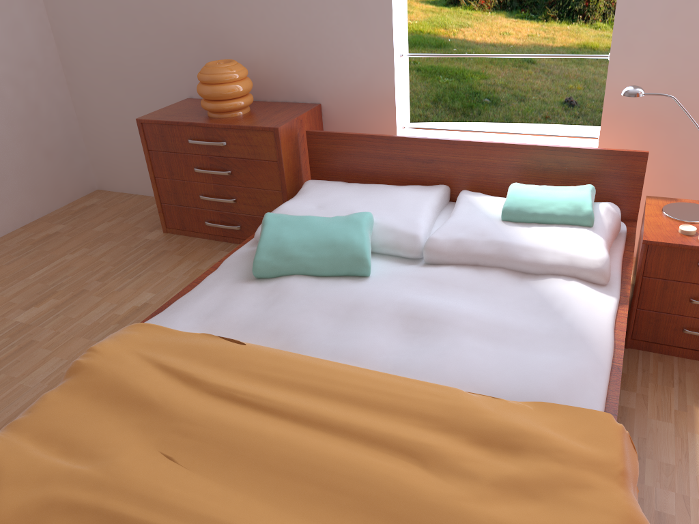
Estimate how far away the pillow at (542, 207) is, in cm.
221.8
